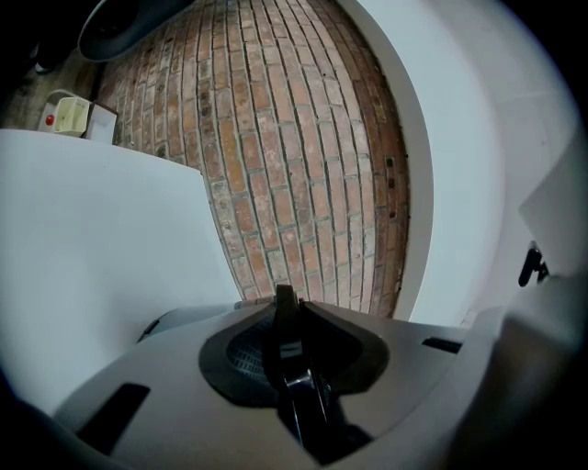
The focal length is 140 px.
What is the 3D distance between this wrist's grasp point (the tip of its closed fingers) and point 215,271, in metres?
0.313

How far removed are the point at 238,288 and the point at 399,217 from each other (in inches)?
25.81

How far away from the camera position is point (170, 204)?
20.9 cm

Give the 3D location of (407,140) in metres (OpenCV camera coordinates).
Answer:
(0.406, -0.327, 0.349)

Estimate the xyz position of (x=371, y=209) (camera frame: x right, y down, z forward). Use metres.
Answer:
(0.278, -0.083, 0.441)

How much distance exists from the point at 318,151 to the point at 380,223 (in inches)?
13.18

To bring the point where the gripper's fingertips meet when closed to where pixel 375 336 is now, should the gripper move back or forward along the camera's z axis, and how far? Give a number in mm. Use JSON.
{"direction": "back", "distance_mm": 63}

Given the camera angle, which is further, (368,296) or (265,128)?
(368,296)

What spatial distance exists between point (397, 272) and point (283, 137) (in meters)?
0.701

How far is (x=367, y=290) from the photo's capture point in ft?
1.751

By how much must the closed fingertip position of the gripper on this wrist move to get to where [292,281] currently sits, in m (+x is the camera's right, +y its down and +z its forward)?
(-0.005, 0.112, 0.357)

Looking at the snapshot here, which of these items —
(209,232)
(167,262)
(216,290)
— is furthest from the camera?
(209,232)

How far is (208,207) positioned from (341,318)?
413mm

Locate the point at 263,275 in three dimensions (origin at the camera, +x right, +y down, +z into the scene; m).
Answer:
(-0.094, 0.141, 0.447)

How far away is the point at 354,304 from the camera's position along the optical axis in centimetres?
54.4

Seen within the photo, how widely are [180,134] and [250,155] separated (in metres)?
0.245

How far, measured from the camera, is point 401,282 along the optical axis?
55.2 centimetres

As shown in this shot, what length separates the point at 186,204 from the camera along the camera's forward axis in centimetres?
26.0

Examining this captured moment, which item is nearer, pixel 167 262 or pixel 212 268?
pixel 167 262

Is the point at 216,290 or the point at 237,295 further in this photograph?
the point at 237,295

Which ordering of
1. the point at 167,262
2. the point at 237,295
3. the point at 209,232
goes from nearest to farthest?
the point at 167,262, the point at 209,232, the point at 237,295

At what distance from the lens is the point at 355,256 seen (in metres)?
0.478

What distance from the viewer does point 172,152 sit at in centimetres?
31.2

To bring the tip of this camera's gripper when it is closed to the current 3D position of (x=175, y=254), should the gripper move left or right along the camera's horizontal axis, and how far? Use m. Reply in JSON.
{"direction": "left", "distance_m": 0.219}

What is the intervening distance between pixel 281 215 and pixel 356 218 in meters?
0.252

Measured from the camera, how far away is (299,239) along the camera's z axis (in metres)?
0.431

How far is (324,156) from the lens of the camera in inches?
14.92
